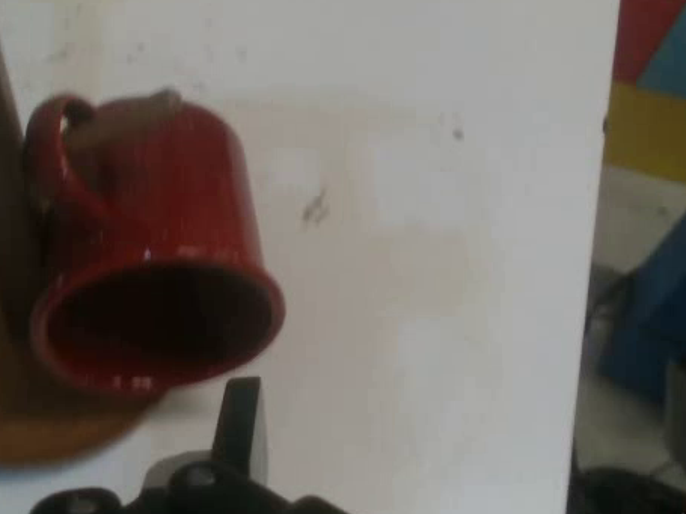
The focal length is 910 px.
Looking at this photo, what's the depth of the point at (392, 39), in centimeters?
56.9cm
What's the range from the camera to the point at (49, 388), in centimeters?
41.0cm
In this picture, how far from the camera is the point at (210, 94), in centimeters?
52.4cm
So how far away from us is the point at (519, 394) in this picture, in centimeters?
46.2cm
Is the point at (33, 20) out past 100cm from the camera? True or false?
false
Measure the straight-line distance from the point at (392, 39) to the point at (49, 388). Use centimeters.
30.1cm
